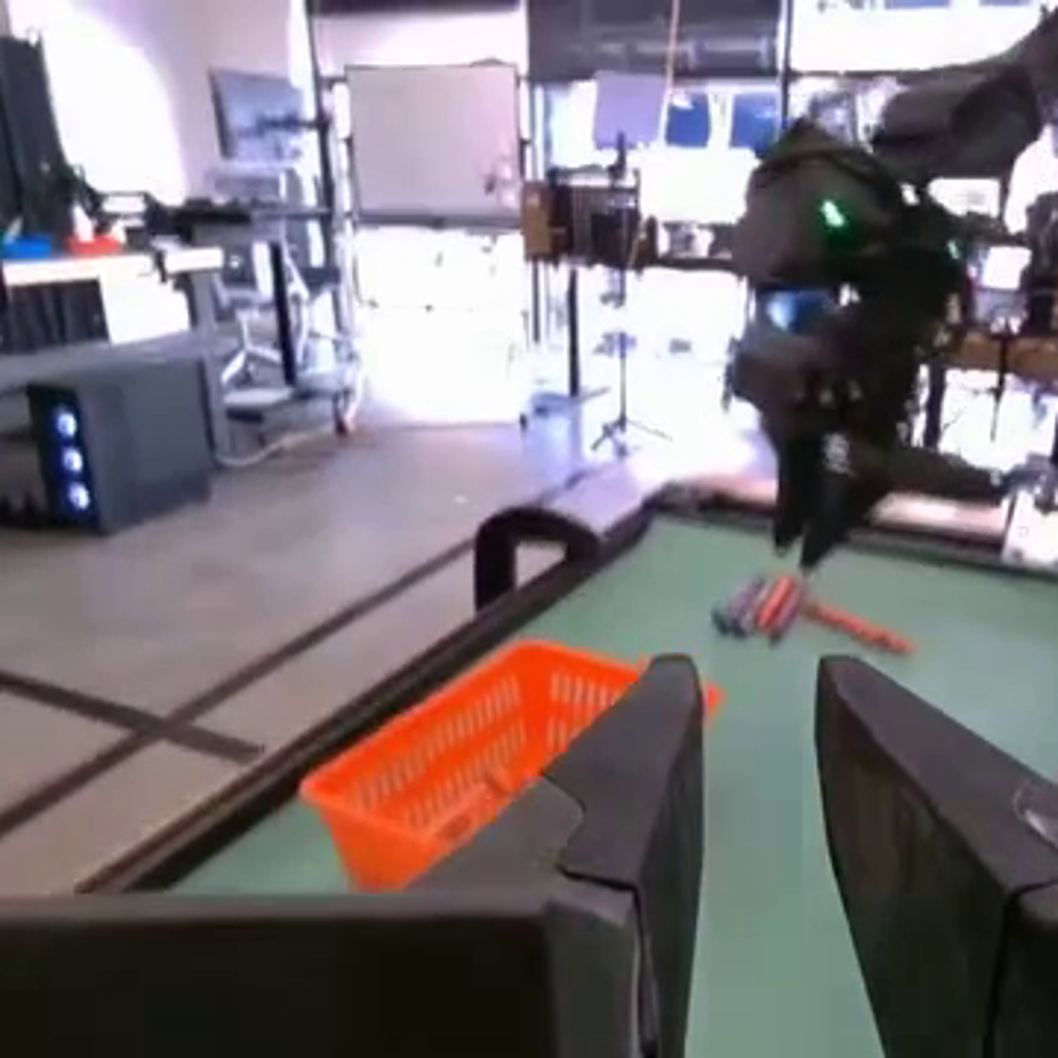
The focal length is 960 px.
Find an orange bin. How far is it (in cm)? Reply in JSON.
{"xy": [430, 777], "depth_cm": 43.9}
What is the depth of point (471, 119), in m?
3.609
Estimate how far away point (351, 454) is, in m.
3.589
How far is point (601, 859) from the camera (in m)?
0.062
